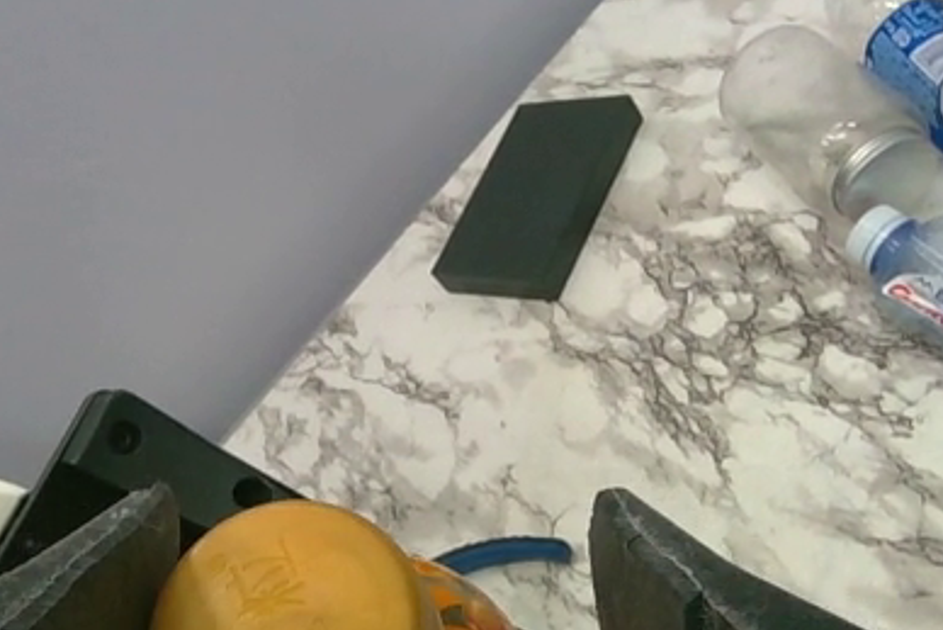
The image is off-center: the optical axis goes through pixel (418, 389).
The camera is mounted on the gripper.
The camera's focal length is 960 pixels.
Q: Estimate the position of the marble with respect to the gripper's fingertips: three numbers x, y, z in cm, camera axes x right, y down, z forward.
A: 17.3, -3.0, 38.8
